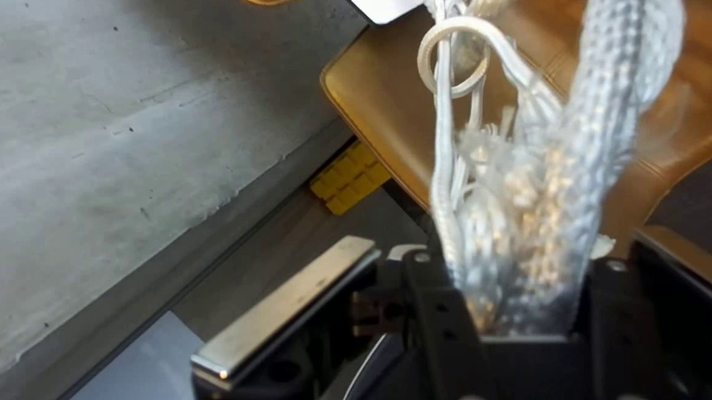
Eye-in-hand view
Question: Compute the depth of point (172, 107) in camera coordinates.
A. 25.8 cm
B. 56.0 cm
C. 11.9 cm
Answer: B. 56.0 cm

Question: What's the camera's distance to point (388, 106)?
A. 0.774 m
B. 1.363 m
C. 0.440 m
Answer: C. 0.440 m

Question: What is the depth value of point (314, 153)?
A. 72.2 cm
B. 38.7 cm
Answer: A. 72.2 cm

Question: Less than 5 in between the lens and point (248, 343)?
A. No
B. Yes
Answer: B. Yes

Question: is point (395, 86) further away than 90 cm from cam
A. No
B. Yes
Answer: A. No

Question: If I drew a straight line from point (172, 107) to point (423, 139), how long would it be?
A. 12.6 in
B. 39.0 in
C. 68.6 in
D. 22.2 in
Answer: A. 12.6 in

